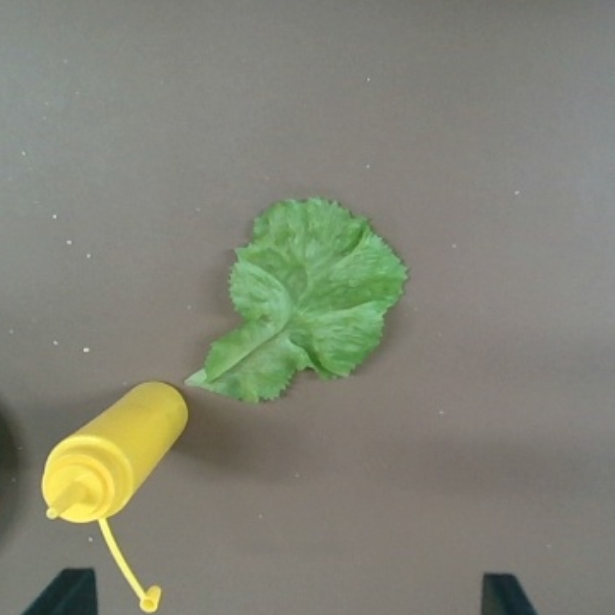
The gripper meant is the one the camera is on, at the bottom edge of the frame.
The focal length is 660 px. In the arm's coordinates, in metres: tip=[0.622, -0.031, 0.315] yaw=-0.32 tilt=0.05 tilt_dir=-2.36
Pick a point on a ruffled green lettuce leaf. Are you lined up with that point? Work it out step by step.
Ruffled green lettuce leaf: pixel (304, 296)
Where the gripper would land: (328, 366)
Error right in the image ≈ -0.016 m
Error up in the image ≈ 0.048 m
Image right, in the arm's axes = (cos(yaw), sin(yaw)) = (cos(-0.32), sin(-0.32)) = (0.949, -0.315)
Image up, in the arm's axes = (-sin(yaw), cos(yaw)) = (0.315, 0.949)
Move = error right * image right + error up * image up = -0.016 * (0.949, -0.315) + 0.048 * (0.315, 0.949) = (0.000, 0.051) m
New position = tip + move = (0.622, -0.031) + (0.000, 0.051) = (0.622, 0.020) m
Length of the move = sqrt(0.000^2 + 0.051^2) = 0.051 m
Lined up (within 0.02 m)? 0.051 >= 0.02, so no
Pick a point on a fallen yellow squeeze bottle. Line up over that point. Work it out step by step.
Fallen yellow squeeze bottle: pixel (115, 451)
Where the gripper would land: (328, 366)
Error right in the image ≈ -0.109 m
Error up in the image ≈ -0.023 m
Image right, in the arm's axes = (cos(yaw), sin(yaw)) = (cos(-0.32), sin(-0.32)) = (0.949, -0.315)
Image up, in the arm's axes = (-sin(yaw), cos(yaw)) = (0.315, 0.949)
Move = error right * image right + error up * image up = -0.109 * (0.949, -0.315) + (-0.023) * (0.315, 0.949) = (-0.111, 0.013) m
New position = tip + move = (0.622, -0.031) + (-0.111, 0.013) = (0.511, -0.018) m
Length of the move = sqrt((-0.111)^2 + 0.013^2) = 0.112 m
Lined up before the move (within 0.02 m)? 0.112 >= 0.02, so no
